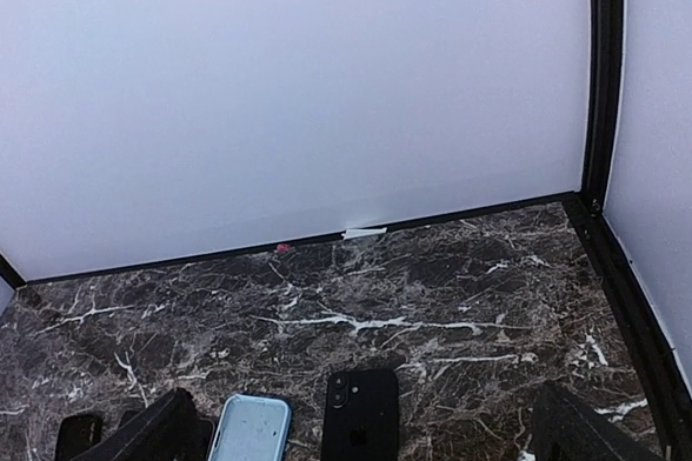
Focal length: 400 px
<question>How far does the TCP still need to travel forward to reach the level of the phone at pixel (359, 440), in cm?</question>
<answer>14.6</answer>
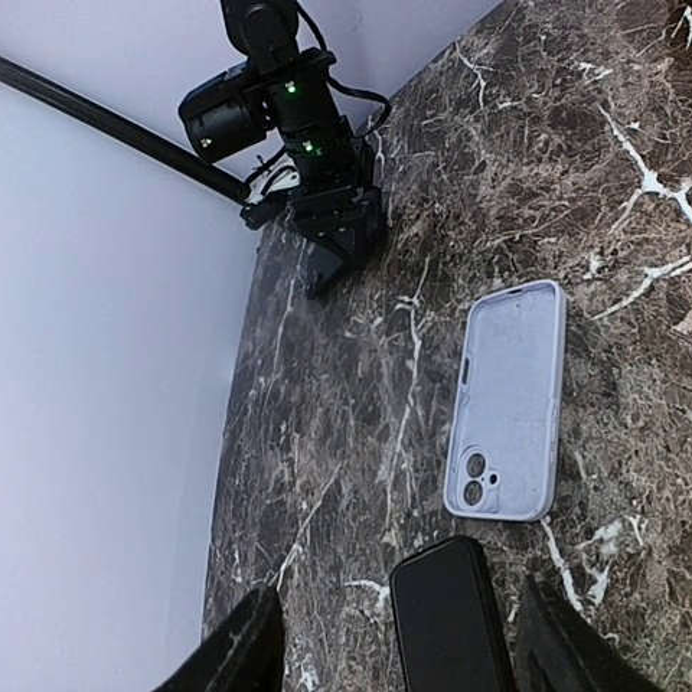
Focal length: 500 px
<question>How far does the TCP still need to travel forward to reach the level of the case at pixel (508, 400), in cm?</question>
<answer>20.1</answer>
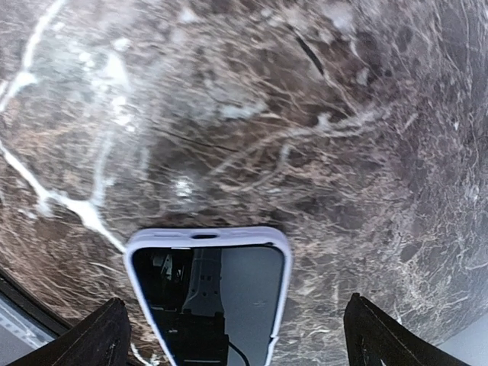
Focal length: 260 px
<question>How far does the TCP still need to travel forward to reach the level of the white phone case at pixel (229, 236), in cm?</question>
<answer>2.9</answer>
